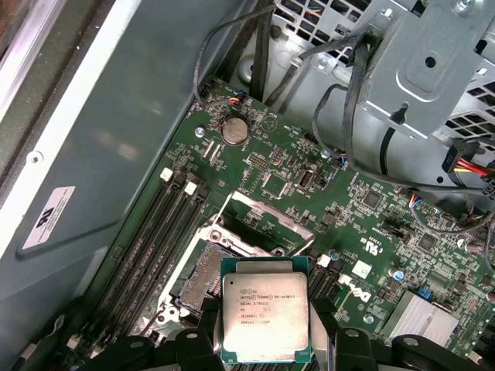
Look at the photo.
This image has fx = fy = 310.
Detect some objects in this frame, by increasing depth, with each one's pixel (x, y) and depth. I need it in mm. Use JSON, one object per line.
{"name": "metal CPU socket", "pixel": [265, 315], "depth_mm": 147}
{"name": "metal drive bracket", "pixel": [423, 65], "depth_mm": 160}
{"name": "black cable", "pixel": [361, 52], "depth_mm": 174}
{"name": "black cable", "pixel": [350, 42], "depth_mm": 205}
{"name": "black cable", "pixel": [255, 14], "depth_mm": 219}
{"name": "black cable", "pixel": [479, 223], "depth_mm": 238}
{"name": "black RAM slot", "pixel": [170, 222], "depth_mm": 241}
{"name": "silver heatsink", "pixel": [413, 314], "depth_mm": 241}
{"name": "black RAM slot", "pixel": [153, 280], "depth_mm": 243}
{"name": "green motherboard", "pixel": [366, 230], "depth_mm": 247}
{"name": "black cable", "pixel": [386, 141], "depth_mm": 247}
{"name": "black cable", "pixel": [259, 76], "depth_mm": 249}

